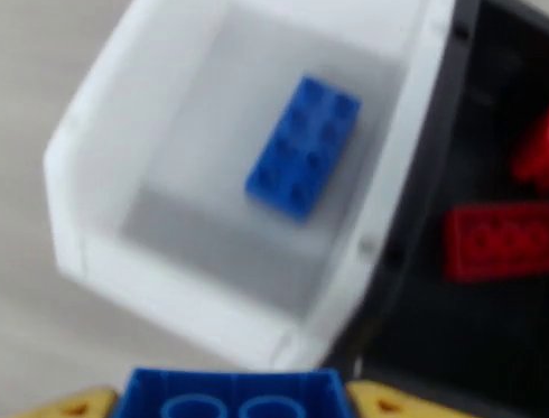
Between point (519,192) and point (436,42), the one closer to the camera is point (436,42).
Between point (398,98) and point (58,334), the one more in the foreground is point (398,98).
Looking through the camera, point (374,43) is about 23.0 cm away.
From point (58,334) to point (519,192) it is 25.5 cm.
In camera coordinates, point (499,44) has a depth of 18.6 cm.
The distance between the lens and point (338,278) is 14.8 cm.
